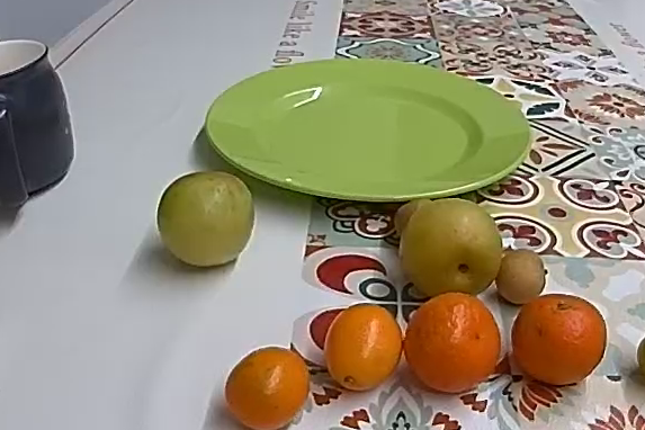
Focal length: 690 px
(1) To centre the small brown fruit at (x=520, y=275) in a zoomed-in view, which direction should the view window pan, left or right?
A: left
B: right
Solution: B
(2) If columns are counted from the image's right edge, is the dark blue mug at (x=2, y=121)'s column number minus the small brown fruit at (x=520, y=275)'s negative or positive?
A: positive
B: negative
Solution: A
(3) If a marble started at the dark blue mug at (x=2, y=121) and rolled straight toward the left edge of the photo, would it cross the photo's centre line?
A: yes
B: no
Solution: B
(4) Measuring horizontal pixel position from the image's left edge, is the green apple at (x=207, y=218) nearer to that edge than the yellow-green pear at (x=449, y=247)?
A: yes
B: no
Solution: A
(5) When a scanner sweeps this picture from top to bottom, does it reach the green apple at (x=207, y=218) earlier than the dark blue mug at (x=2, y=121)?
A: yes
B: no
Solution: B
